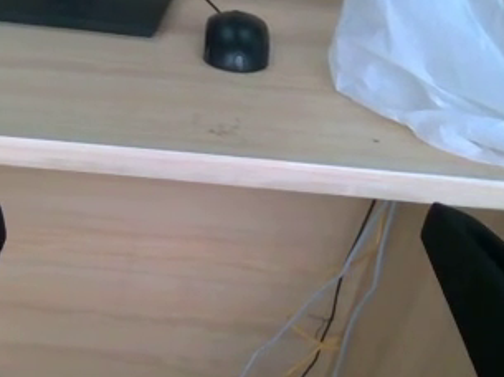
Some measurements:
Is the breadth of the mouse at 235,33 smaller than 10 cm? yes
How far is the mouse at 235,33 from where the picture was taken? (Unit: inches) 15.5 in
